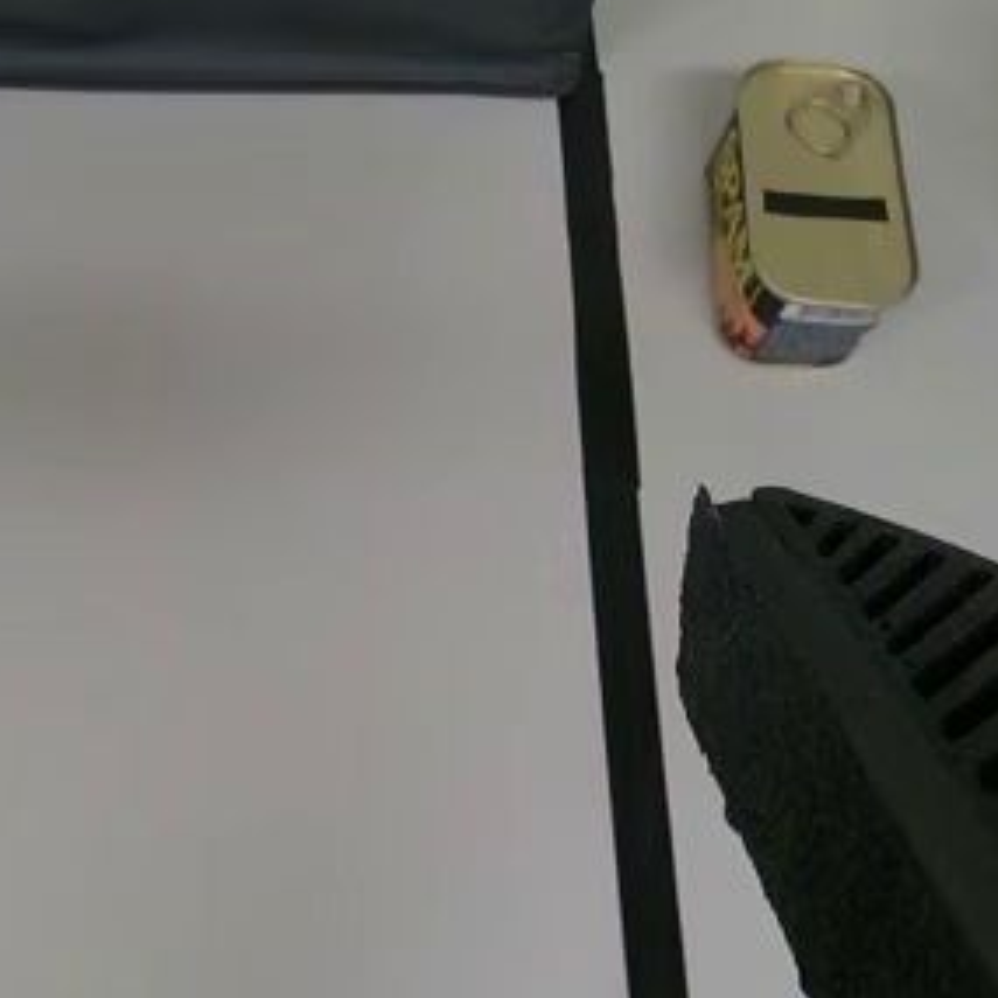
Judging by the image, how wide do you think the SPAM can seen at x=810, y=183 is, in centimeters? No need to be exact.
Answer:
around 6 cm
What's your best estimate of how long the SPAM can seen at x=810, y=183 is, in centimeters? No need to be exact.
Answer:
around 11 cm
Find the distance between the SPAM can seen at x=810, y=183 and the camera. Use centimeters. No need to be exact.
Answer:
around 47 cm
